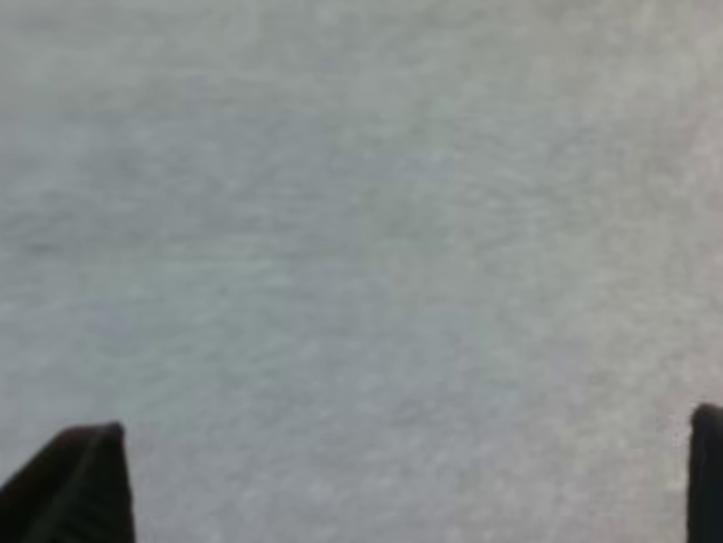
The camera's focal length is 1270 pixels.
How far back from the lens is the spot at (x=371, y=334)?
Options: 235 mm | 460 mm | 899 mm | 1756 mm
460 mm
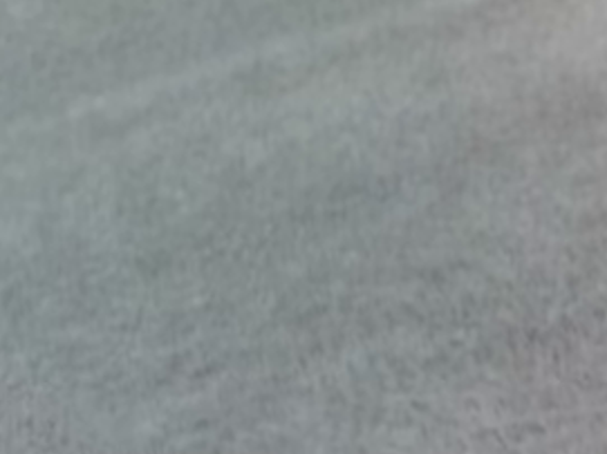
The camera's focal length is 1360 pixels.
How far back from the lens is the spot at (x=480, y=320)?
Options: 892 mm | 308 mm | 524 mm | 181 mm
308 mm
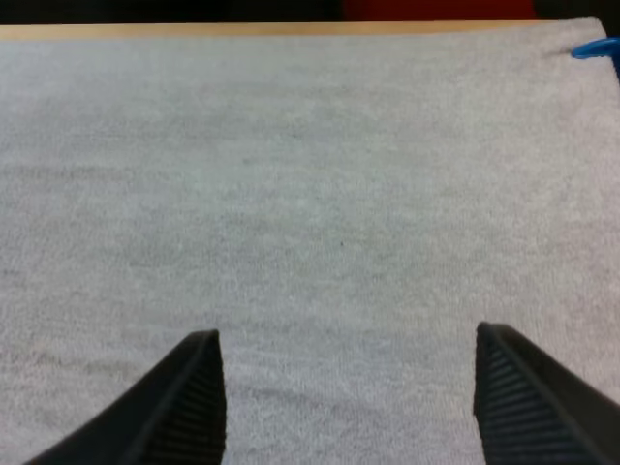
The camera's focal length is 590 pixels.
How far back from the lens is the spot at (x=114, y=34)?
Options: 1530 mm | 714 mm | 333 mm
714 mm
